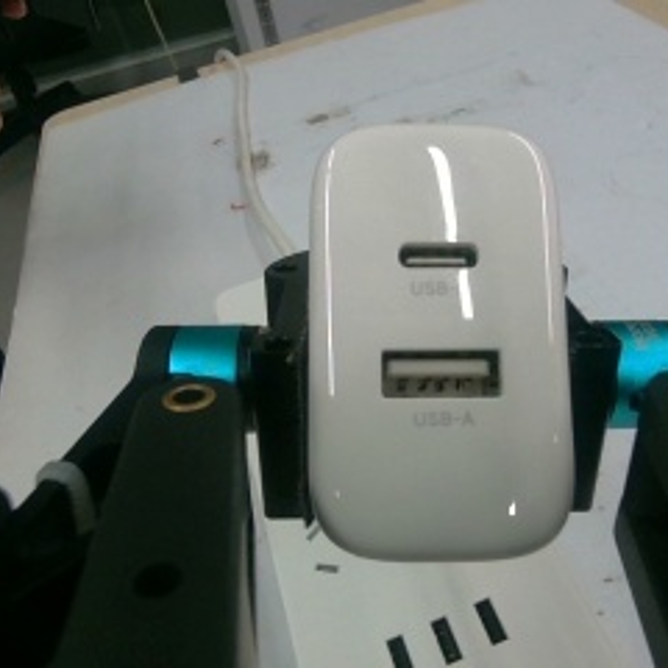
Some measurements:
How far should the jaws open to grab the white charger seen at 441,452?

0.035 m

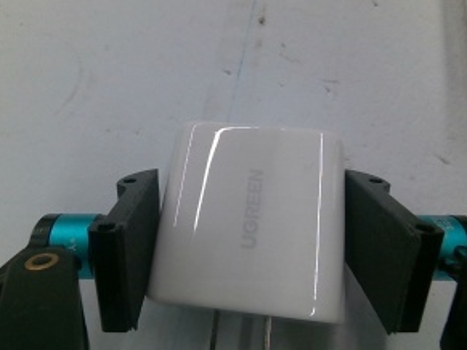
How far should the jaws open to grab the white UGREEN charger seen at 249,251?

0.041 m

